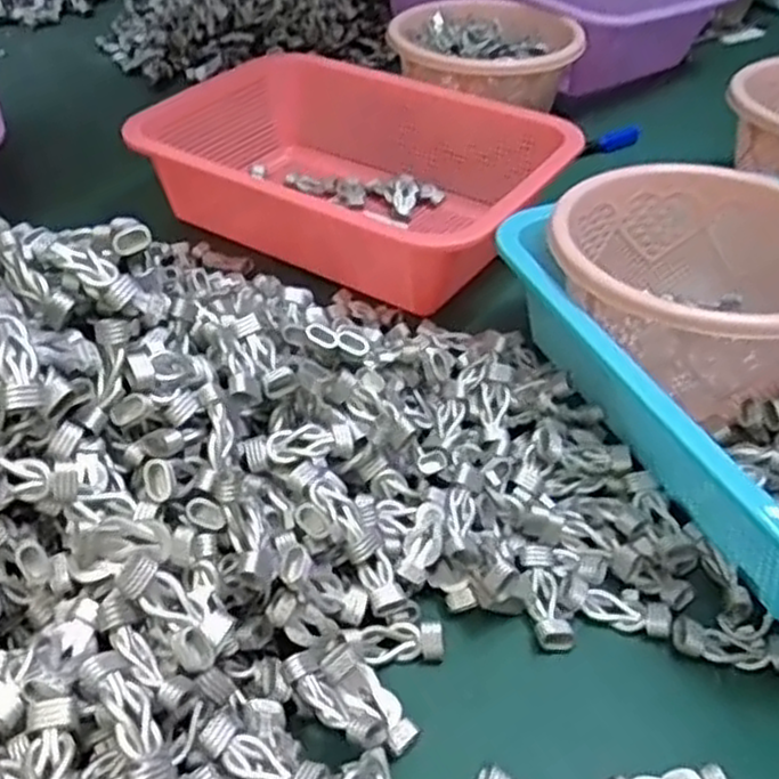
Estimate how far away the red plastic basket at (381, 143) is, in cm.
60.3
